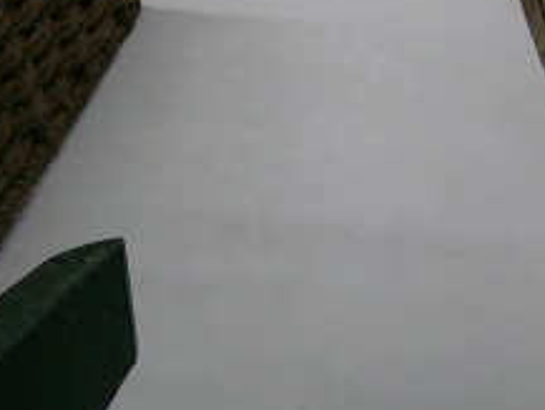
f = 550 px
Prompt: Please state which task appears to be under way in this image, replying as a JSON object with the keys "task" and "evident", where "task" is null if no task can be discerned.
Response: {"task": null, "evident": false}

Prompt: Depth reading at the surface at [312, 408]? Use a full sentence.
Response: The depth at the surface at [312, 408] is 0.153 m.

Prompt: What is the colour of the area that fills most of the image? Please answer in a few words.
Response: White to light grey.

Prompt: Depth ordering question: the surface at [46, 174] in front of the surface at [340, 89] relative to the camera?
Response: Yes

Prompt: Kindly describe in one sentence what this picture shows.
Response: The picture shows a mostly bare, pale flat surface, with a dark green gripper finger at the lower left and a brown, coarsely woven material at the upper left.

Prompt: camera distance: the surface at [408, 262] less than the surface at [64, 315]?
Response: No

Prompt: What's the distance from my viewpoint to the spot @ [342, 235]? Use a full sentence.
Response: From the viewpoint of this photo, the spot @ [342, 235] is 0.200 m away.

